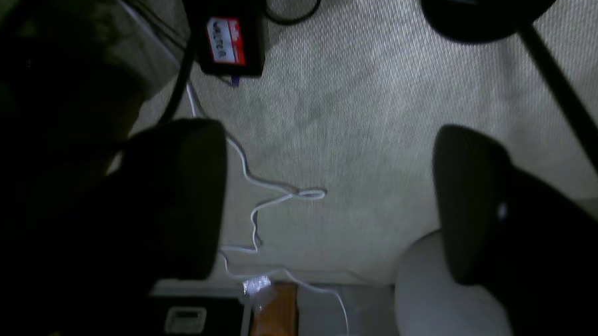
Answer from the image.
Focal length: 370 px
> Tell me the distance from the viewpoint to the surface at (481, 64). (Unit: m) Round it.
Roughly 0.64 m
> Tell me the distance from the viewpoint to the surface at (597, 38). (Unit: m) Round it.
Roughly 0.59 m
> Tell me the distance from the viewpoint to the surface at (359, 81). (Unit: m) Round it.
Roughly 0.68 m
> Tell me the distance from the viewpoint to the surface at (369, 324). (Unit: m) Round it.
Roughly 1.44 m
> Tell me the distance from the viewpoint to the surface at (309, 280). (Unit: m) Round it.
Roughly 1.34 m
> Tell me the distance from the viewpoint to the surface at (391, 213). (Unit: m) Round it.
Roughly 1.00 m
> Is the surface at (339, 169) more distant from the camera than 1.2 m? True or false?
False
